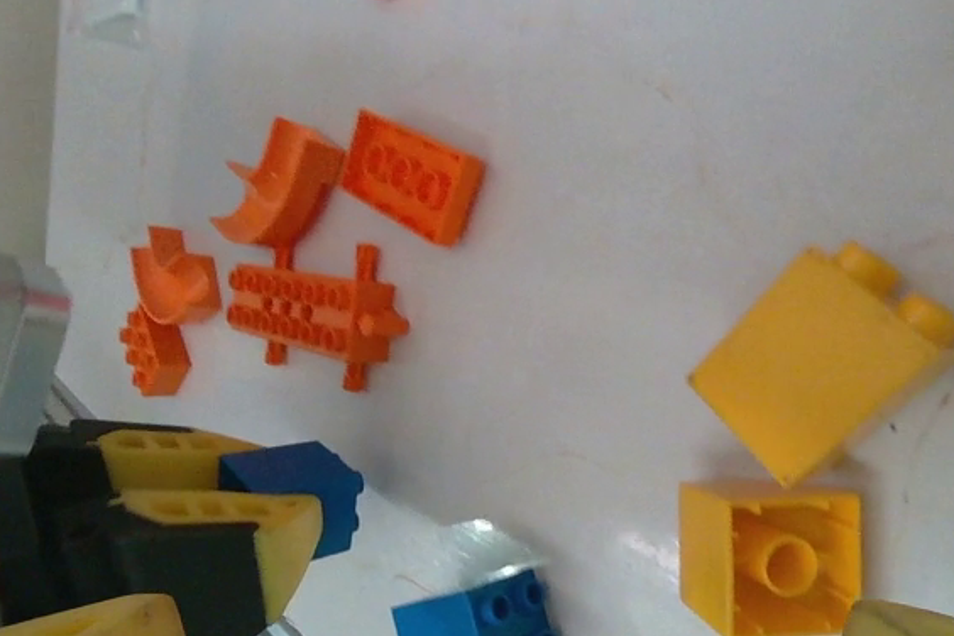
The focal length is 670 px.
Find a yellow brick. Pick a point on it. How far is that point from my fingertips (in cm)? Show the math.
Where the fingertips would meet: pixel (512, 630), depth ≈ 9.4 cm
Yellow brick: pixel (770, 569), depth ≈ 14.9 cm
Forward = object depth - fingertip depth = 14.9 - 9.4 = 5.5 cm
Right of the fingertips ≈ 5.9 cm
Down from the fingertips ≈ 0.6 cm
Total distance = √(forward² + right² + down²) = √(5.5² + 5.9² + 0.6²) = 8.1 cm
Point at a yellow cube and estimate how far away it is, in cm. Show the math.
Pixel: (827, 354)
Opposite edges: (738, 435), (890, 296)
Span in the image = √((890 - 738)² + (435 - 296)²) = 206 px
Physical span ≈ 3.9 cm
Distance from the camera = focal length × physical span / span in the image = 670 × 3.9 / 206 = 12.7 cm
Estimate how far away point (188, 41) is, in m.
0.376
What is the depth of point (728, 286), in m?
0.173
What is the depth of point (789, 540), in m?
0.146
